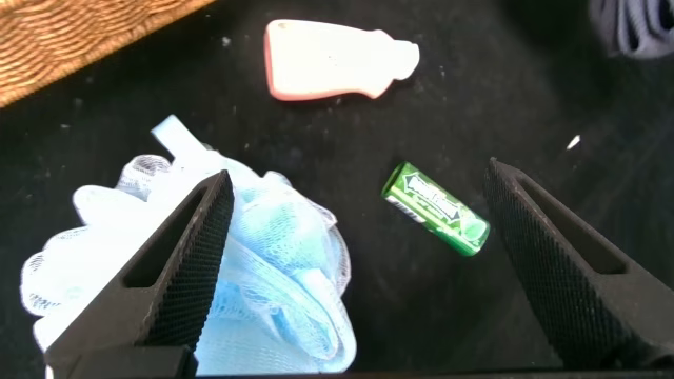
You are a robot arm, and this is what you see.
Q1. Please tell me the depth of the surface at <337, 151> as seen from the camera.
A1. Looks like 247 millimeters.

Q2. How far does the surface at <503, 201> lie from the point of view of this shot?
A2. I'd estimate 105 millimeters.

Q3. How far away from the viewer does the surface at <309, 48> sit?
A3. The camera is 225 millimeters from the surface at <309, 48>.

